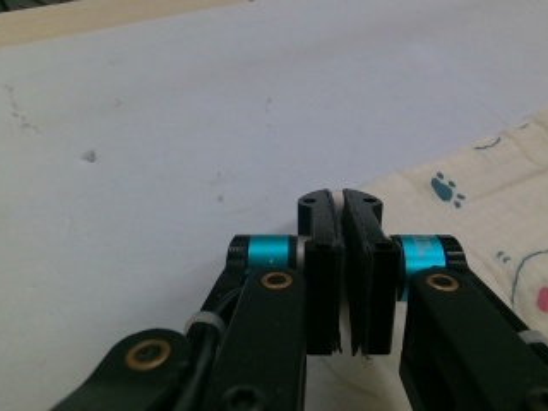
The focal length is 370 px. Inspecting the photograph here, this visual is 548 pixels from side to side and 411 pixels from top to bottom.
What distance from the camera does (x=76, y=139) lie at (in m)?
0.165

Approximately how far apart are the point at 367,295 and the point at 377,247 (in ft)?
0.035

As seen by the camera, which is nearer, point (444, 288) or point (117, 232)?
point (444, 288)

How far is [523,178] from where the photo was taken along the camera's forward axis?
0.527ft

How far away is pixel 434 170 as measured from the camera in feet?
0.528

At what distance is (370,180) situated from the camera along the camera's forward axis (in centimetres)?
15.6

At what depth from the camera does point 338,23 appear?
22.7cm

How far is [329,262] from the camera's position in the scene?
7.8 centimetres

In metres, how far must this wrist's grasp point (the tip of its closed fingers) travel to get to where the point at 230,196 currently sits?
0.053

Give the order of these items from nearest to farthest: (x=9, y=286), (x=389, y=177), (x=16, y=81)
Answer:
(x=9, y=286), (x=389, y=177), (x=16, y=81)

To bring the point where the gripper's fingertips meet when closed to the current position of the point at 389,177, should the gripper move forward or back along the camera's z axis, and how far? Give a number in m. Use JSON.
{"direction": "forward", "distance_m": 0.046}

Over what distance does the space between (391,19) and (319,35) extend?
0.176 feet

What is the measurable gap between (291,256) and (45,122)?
0.474ft

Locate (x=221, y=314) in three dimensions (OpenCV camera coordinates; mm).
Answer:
(-10, 20, 70)

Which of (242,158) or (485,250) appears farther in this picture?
(242,158)

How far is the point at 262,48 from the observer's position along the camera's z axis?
208mm

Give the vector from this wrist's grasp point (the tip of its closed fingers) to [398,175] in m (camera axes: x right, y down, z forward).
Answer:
(0.036, -0.019, 0.047)

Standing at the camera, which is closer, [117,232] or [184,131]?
[117,232]

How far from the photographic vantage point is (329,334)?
0.262 ft

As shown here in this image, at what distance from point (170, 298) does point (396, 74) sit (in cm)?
16.3

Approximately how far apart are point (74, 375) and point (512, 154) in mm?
195

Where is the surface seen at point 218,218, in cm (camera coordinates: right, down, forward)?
(-2.1, 0.5, 14.4)

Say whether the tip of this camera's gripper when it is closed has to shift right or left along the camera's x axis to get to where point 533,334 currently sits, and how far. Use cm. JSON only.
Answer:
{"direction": "right", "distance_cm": 2.4}

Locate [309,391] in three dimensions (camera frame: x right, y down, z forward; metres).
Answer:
(0.011, 0.055, 0.110)

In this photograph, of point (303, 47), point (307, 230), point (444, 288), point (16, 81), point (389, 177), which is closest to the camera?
point (444, 288)

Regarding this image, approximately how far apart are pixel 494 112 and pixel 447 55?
5.0cm

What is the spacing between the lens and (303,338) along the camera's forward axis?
0.058 meters
